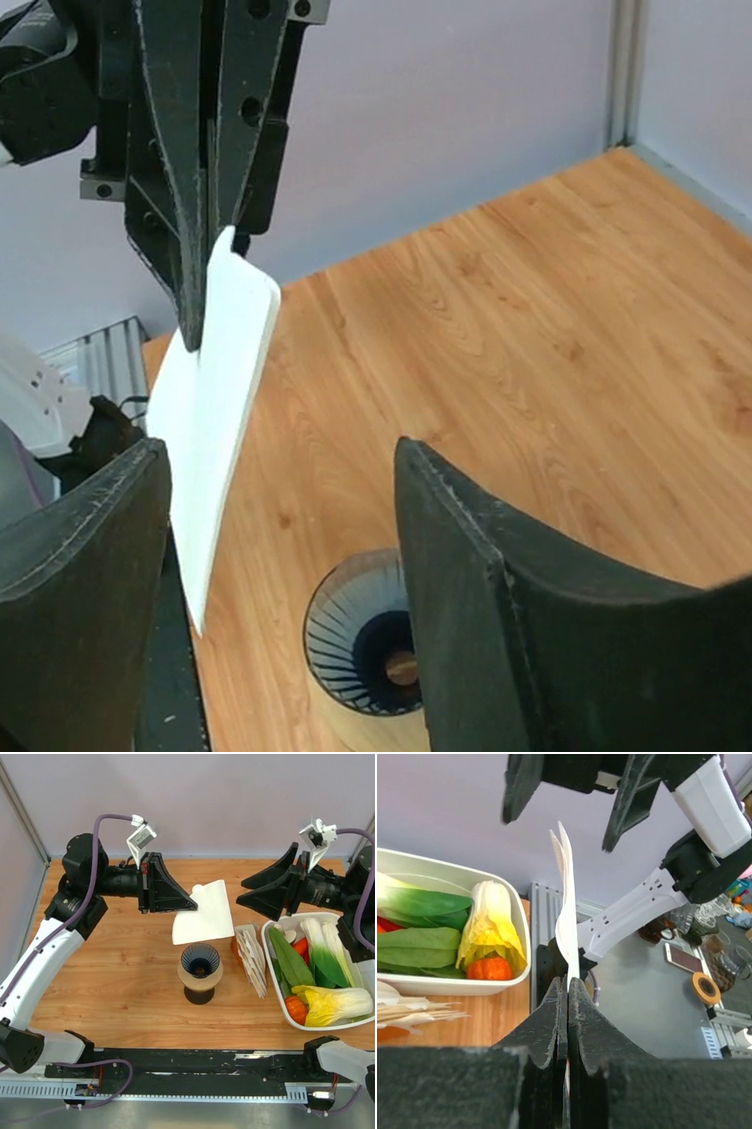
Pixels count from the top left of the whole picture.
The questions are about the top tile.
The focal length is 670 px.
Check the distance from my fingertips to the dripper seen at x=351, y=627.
0.319 m.
